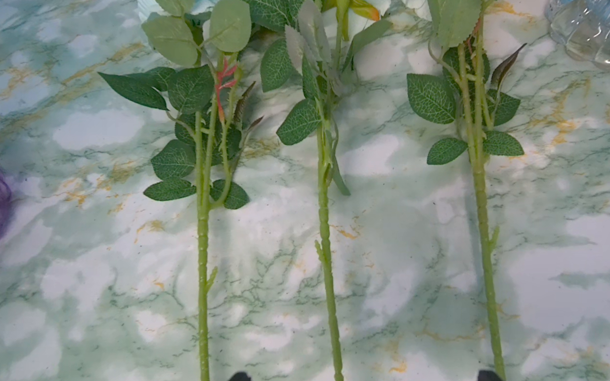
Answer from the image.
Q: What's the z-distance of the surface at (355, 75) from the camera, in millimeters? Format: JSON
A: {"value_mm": 262}
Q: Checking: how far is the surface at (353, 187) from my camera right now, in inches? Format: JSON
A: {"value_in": 8.9}
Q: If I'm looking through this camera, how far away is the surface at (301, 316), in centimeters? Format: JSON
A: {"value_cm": 20.1}
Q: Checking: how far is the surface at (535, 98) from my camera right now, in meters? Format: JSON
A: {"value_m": 0.216}
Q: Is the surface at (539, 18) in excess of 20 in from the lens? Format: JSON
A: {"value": false}
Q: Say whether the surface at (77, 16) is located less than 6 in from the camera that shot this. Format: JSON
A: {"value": false}
